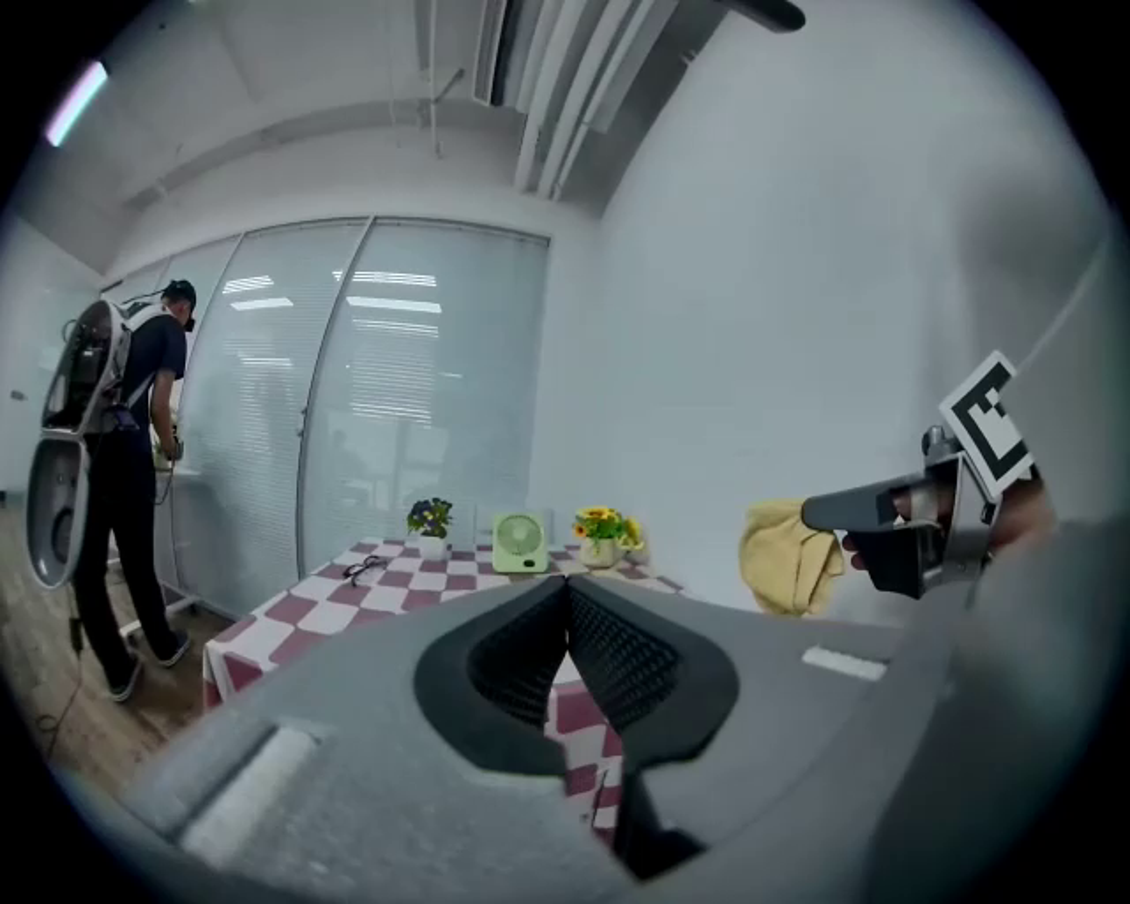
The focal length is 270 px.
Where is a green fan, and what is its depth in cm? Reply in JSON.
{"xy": [516, 539], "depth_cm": 62.8}
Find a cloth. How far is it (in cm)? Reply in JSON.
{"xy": [788, 555], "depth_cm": 17.5}
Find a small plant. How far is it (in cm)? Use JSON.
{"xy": [429, 525], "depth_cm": 58.1}
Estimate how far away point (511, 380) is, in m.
1.218
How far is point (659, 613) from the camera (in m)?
0.072
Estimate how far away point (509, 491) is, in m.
1.175
